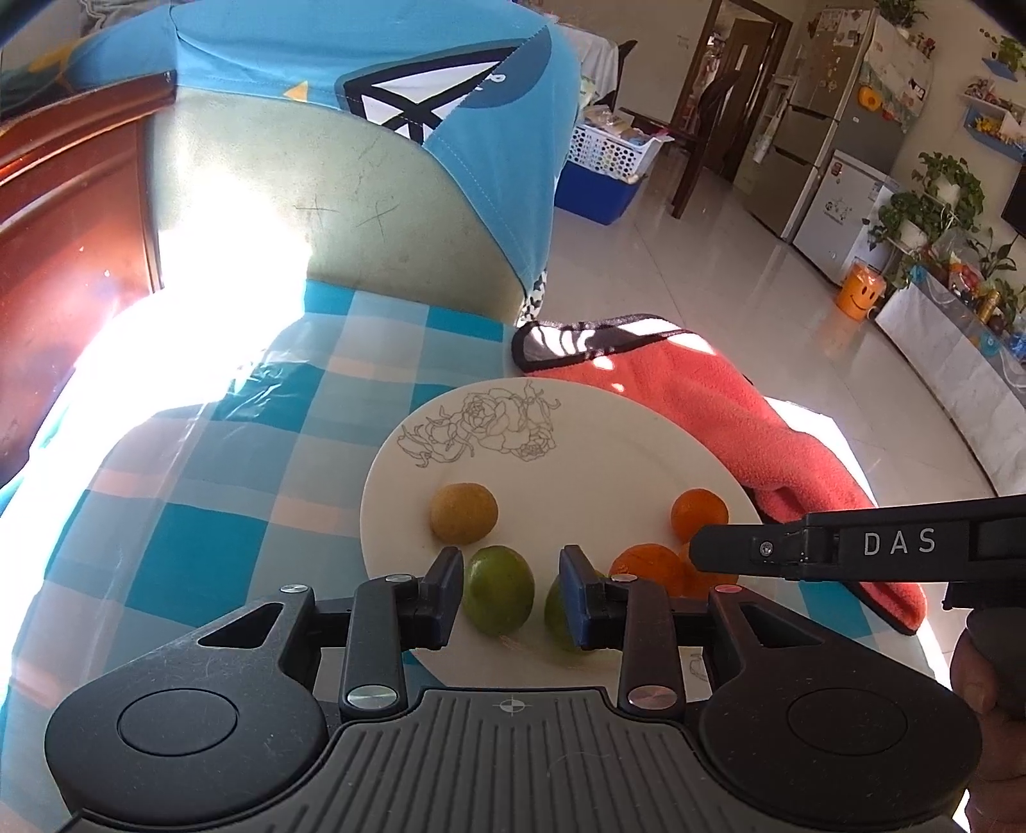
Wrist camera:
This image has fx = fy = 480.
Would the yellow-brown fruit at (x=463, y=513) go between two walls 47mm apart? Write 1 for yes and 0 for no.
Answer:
1
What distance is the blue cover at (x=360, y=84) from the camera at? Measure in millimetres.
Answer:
229mm
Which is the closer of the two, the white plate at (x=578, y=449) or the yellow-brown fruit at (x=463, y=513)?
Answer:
the yellow-brown fruit
